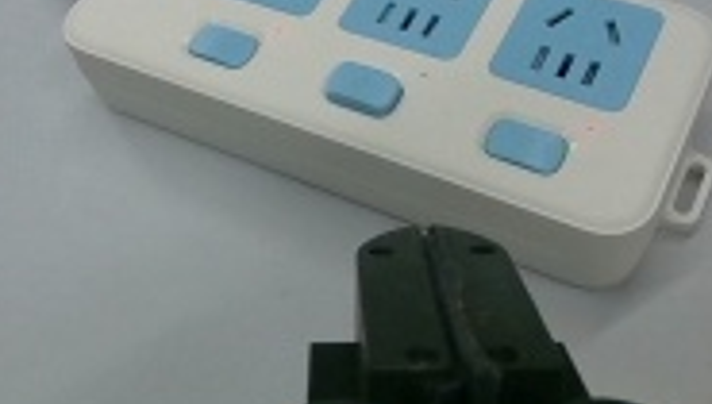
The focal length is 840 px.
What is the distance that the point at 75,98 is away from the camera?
0.256 meters

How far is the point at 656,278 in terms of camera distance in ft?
0.664

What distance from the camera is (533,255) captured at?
0.657ft

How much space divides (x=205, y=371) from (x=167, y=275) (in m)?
0.030

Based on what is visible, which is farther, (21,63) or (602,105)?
(21,63)

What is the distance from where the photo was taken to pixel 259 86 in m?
0.211

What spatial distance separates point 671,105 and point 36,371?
0.167 m

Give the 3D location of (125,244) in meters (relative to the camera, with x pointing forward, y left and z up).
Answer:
(0.226, 0.063, -0.012)

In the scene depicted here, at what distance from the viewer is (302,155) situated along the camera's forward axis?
0.216 meters

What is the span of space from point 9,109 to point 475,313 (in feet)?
0.684

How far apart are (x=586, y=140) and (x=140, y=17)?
4.85 inches

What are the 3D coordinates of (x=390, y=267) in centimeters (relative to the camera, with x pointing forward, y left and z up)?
(10.9, -0.4, -0.9)

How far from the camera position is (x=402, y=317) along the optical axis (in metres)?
0.091

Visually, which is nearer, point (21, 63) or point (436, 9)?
point (436, 9)

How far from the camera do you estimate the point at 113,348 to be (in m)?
0.209

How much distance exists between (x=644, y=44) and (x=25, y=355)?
173mm

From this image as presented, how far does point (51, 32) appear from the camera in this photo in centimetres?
27.2

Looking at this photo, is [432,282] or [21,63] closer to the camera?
[432,282]

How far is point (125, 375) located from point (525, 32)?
131 millimetres

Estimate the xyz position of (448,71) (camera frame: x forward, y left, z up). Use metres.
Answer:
(0.206, -0.023, 0.032)

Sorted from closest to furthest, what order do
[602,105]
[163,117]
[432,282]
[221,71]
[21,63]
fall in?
[432,282]
[602,105]
[221,71]
[163,117]
[21,63]

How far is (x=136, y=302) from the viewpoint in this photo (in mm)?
216

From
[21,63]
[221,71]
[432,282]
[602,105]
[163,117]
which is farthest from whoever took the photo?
[21,63]
